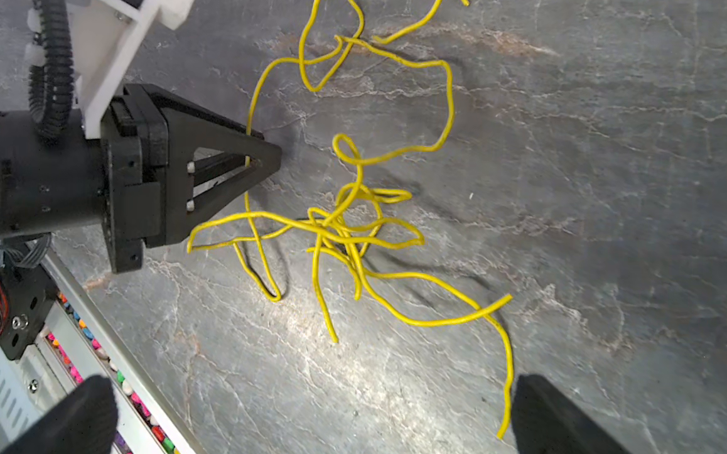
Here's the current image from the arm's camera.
The spot at x=578, y=8 — depth?
A. 40.9 centimetres
B. 22.0 centimetres
C. 11.9 centimetres
D. 76.0 centimetres
B
Estimate depth: the spot at x=457, y=391.
A. 85.4 centimetres
B. 44.9 centimetres
C. 23.6 centimetres
C
How far is the spot at x=583, y=270 from where the picture was taken?
A. 21.9 centimetres
B. 12.2 centimetres
A
How far is the spot at x=444, y=107 from where the picture was taken?
A. 24.1 centimetres
B. 13.3 centimetres
A
Depth to the spot at x=261, y=276, please.
A. 15.7 centimetres
B. 27.7 centimetres
B
How far apart, point to point, are the spot at x=457, y=391 and the spot at x=261, y=276?
A. 12.9 centimetres
B. 8.4 centimetres
A
Estimate how far from the lens the spot at x=648, y=383 is.
A. 21.1 centimetres
B. 41.2 centimetres
A
the camera and the spot at x=576, y=355 more than 10 centimetres apart?
A. Yes
B. No
A
